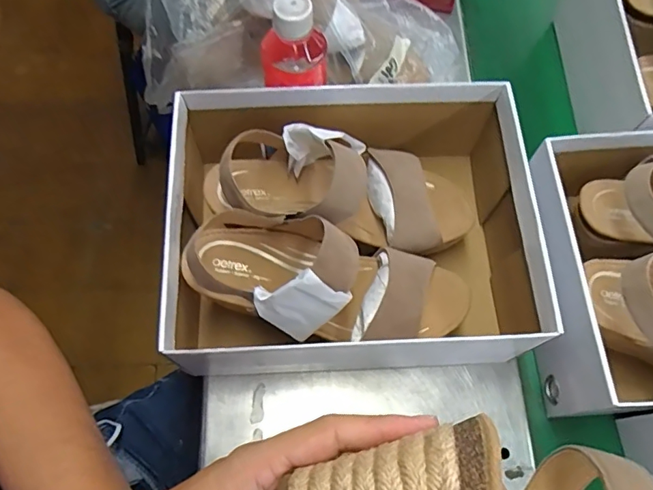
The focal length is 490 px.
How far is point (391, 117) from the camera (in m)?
0.378
